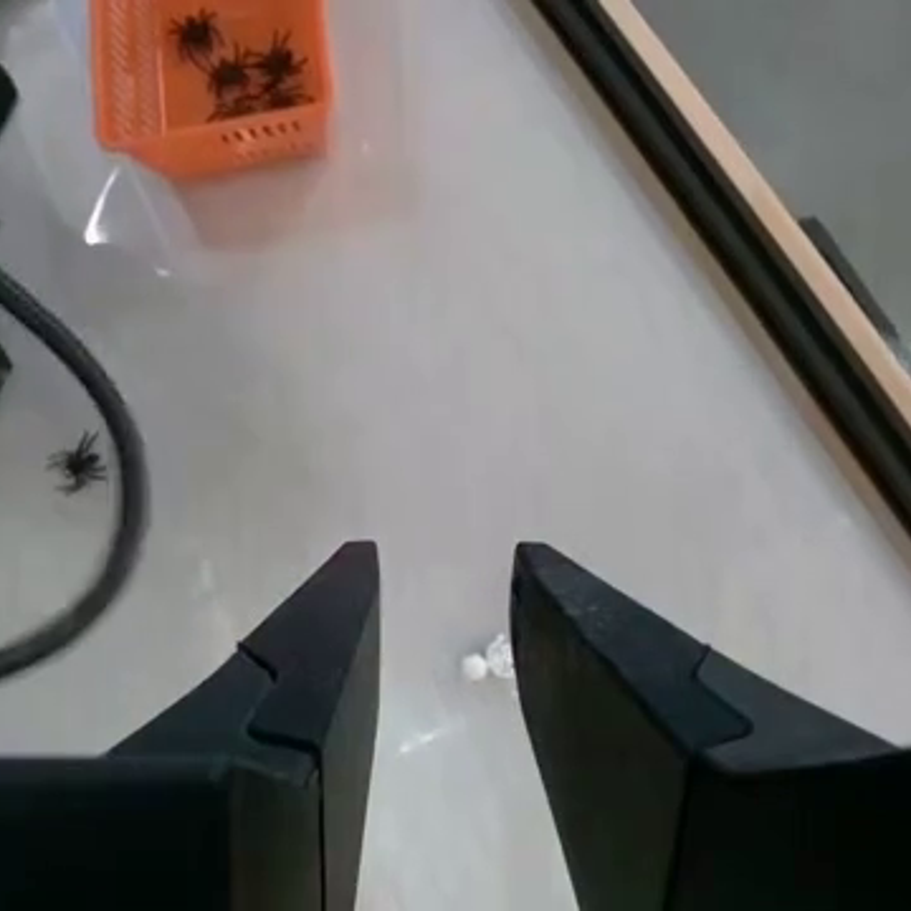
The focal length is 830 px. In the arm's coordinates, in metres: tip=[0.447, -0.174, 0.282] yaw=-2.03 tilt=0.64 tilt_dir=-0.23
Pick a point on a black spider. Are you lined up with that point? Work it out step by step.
Black spider: pixel (77, 464)
Going straight down, the gripper lands at: (507, 654)
Error right in the image ≈ -0.212 m
Error up in the image ≈ 0.094 m
Image right, in the arm's axes = (cos(yaw), sin(yaw)) = (cos(-2.03), sin(-2.03)) = (-0.443, -0.896)
Image up, in the arm's axes = (-sin(yaw), cos(yaw)) = (0.896, -0.443)
Move = error right · image right + error up · image up = -0.212 · (-0.443, -0.896) + 0.094 · (0.896, -0.443) = (0.178, 0.148) m
New position = tip + move = (0.447, -0.174) + (0.178, 0.148) = (0.625, -0.026) m
Length of the move = √(0.178² + 0.148²) = 0.231 m
Lined up (within 0.02 m)? 0.231 ≥ 0.02, so no
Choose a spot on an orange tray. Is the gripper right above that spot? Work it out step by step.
Orange tray: pixel (256, 79)
Going straight down, the gripper lands at: (507, 654)
Error right in the image ≈ -0.120 m
Error up in the image ≈ 0.297 m
Image right, in the arm's axes = (cos(yaw), sin(yaw)) = (cos(-2.03), sin(-2.03)) = (-0.443, -0.896)
Image up, in the arm's axes = (-sin(yaw), cos(yaw)) = (0.896, -0.443)
Move = error right · image right + error up · image up = -0.120 · (-0.443, -0.896) + 0.297 · (0.896, -0.443) = (0.319, -0.024) m
New position = tip + move = (0.447, -0.174) + (0.319, -0.024) = (0.766, -0.198) m
Length of the move = √(0.319² + (-0.024)²) = 0.320 m
Lined up (within 0.02 m)? 0.320 ≥ 0.02, so no
